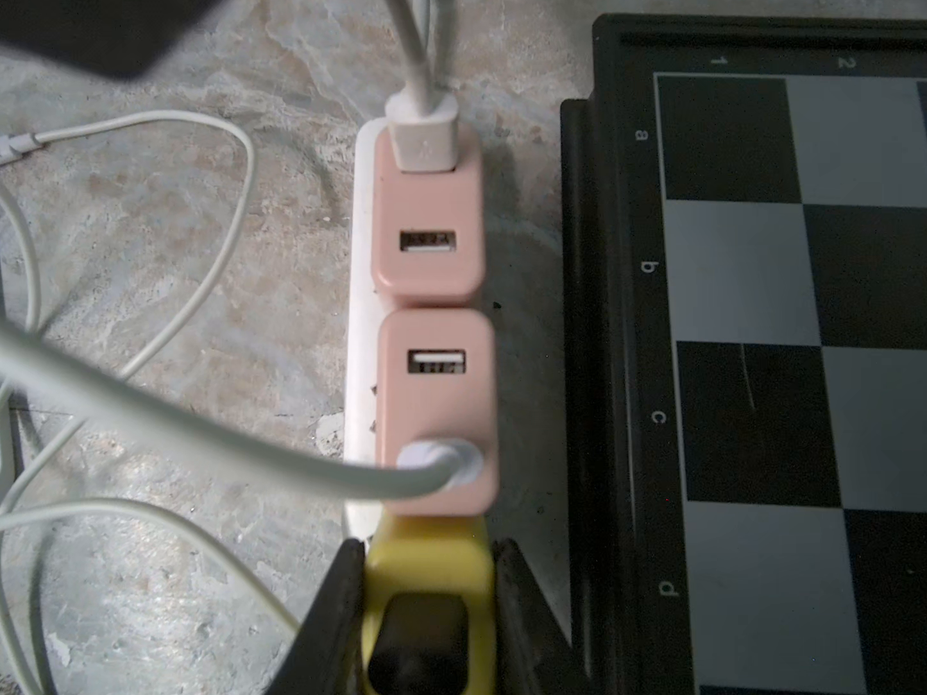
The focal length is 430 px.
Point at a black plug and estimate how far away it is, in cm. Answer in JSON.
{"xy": [420, 631], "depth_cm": 6.6}
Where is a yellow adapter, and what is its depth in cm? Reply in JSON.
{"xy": [426, 557], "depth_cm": 7.3}
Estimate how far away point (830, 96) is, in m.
0.14
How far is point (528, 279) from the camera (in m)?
0.17
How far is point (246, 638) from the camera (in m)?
0.15
